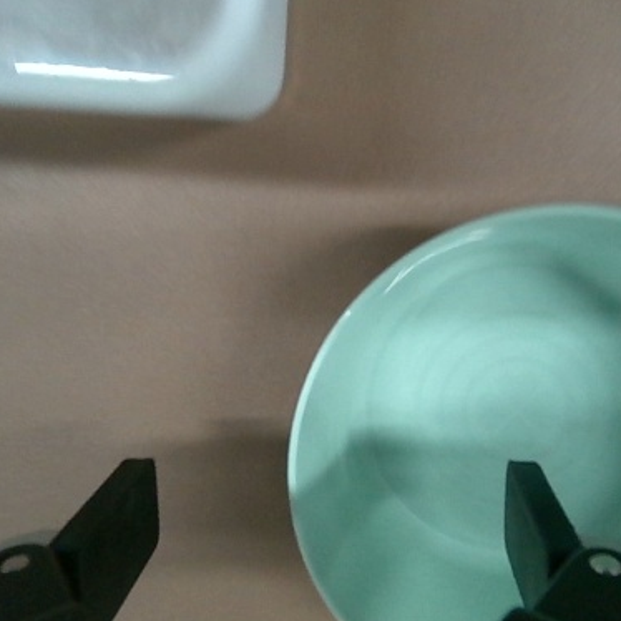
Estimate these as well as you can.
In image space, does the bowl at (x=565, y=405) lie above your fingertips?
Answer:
Yes.
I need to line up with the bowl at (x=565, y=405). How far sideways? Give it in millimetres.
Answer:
Close to 67 mm to the right.
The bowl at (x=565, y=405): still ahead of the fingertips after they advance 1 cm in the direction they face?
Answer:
Yes
